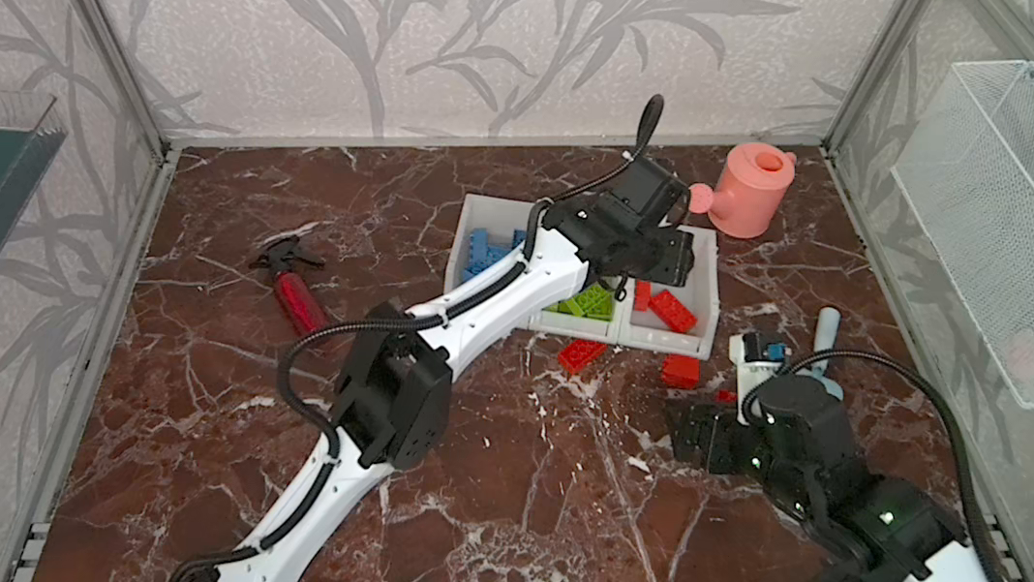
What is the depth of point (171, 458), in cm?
88.3
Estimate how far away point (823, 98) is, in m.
1.209
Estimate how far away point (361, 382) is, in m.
0.621
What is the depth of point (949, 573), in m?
0.526
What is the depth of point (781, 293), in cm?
104.3
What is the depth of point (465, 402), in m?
0.931
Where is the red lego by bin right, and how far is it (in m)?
(576, 353), 0.957 m
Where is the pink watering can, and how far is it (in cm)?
(753, 182), 102.4 cm
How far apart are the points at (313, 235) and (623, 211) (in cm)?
55.0
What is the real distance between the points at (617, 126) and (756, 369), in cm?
61.5
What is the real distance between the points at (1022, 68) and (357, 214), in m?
0.888
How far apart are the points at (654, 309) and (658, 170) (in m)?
0.342
